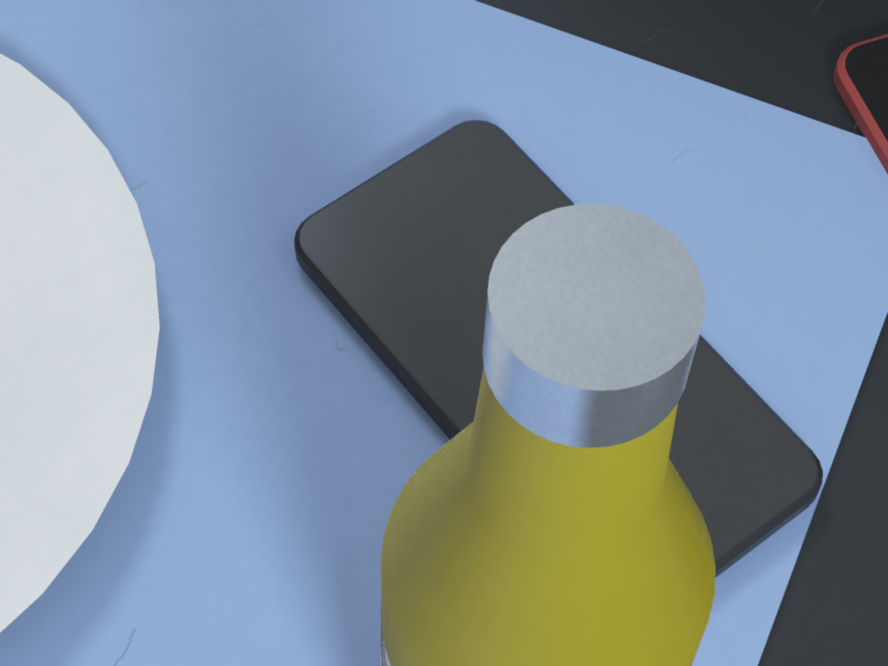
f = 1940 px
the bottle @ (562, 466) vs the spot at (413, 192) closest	The bottle @ (562, 466).
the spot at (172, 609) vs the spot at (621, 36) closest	The spot at (172, 609).
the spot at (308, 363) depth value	0.524 m.
